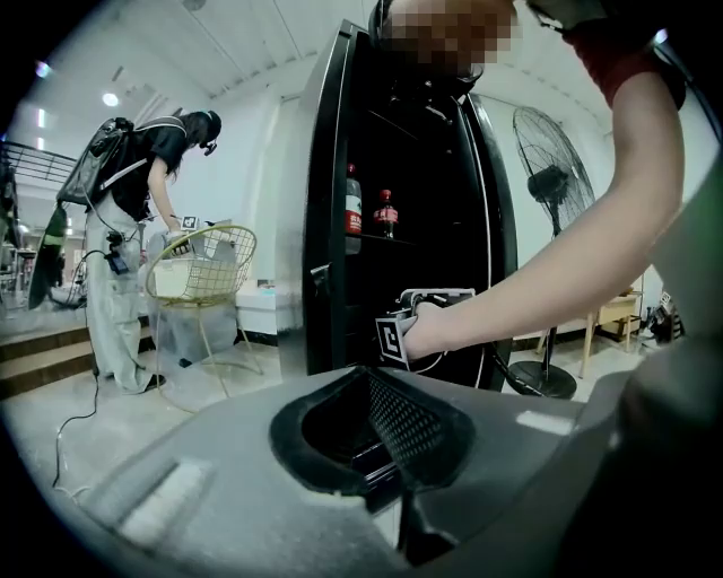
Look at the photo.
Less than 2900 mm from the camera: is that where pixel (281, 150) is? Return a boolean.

true

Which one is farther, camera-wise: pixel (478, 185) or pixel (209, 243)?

pixel (209, 243)

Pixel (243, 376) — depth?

789 mm

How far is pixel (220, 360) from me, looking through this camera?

874 mm

